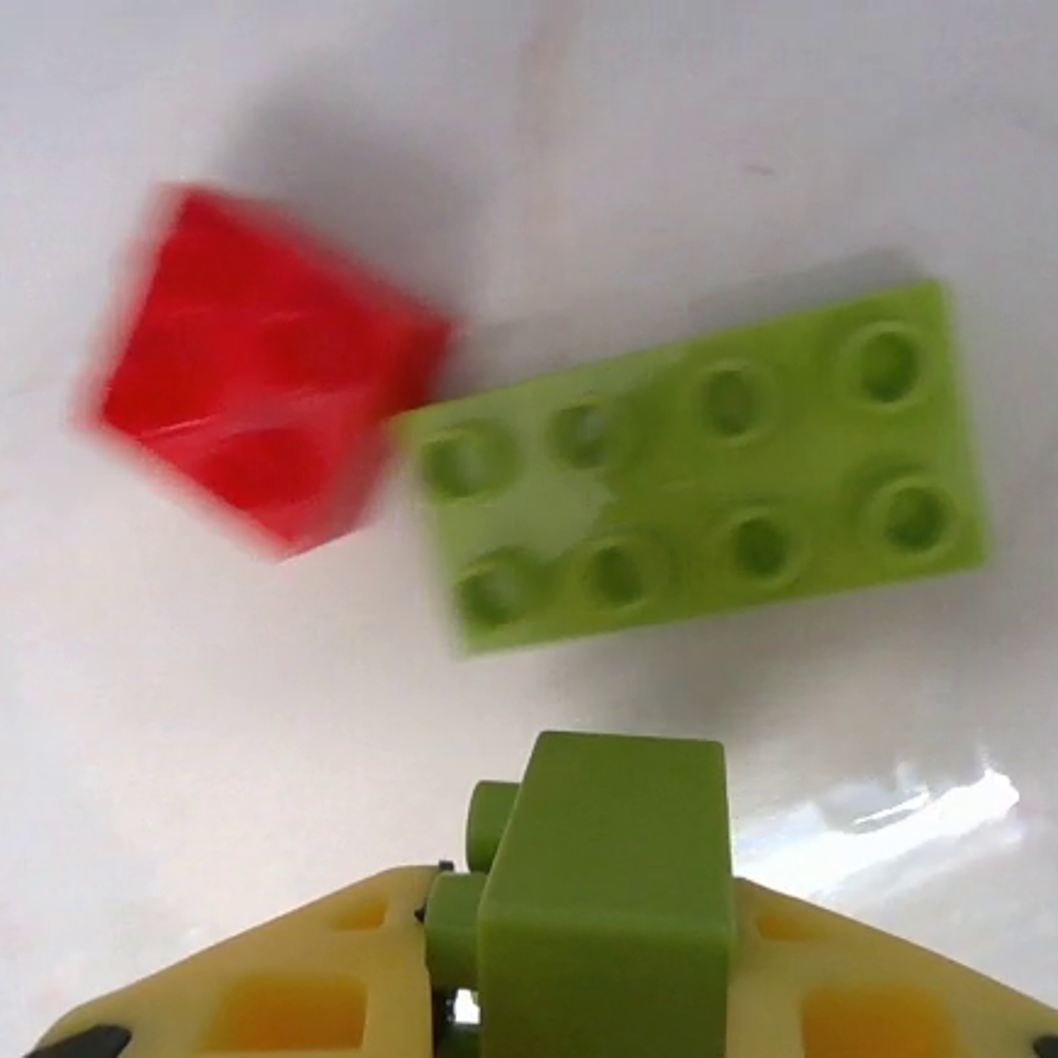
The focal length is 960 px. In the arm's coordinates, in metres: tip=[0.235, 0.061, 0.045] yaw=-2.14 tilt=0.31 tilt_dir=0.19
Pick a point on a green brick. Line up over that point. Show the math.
Green brick: at (608, 903)
Going straight down, the gripper lands at: (579, 927)
Error right in the picture ≈ 0.007 m
Error up in the picture ≈ 0.017 m
Picture right, in the arm's axes = (cos(yaw), sin(yaw)) = (cos(-2.14), sin(-2.14)) = (-0.539, -0.842)
Picture up, in the arm's axes = (-sin(yaw), cos(yaw)) = (0.842, -0.539)
Move = error right × picture right + error up × picture up = 0.007 × (-0.539, -0.842) + 0.017 × (0.842, -0.539) = (0.011, -0.015) m
New position = tip + move = (0.235, 0.061) + (0.011, -0.015) = (0.246, 0.046) m
Distance to move = √(0.011² + (-0.015)²) = 0.019 m
Lined up before the move (within 0.02 m)? 0.019 < 0.02, so yes
